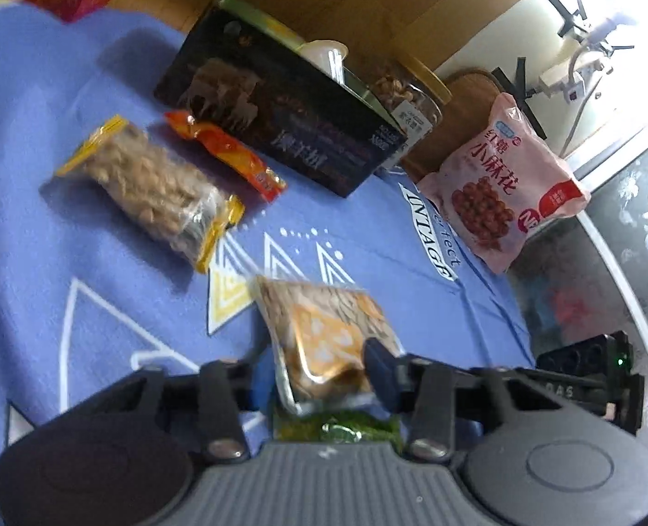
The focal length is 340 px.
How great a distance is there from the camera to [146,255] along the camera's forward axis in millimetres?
137

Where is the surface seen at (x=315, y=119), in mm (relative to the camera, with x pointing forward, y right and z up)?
(244, -6, 109)

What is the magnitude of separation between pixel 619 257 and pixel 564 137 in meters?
0.276

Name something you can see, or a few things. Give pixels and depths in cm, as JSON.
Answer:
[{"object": "blue cloth", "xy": [65, 236], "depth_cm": 11.1}]

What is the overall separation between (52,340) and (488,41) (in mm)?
569

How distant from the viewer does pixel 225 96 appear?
215mm

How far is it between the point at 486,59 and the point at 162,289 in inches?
20.68

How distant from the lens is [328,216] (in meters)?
0.268

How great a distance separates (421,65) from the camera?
35.0cm

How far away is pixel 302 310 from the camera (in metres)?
0.153

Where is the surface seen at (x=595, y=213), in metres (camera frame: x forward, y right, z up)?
(0.572, 0.595, 0.110)

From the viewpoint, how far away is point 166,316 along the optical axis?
0.129 metres

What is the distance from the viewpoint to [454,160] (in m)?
0.504

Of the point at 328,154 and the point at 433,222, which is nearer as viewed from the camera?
the point at 328,154

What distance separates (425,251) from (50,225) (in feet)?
1.180

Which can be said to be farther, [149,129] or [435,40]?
[435,40]

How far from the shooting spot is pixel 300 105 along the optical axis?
0.763 feet

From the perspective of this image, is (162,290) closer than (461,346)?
Yes
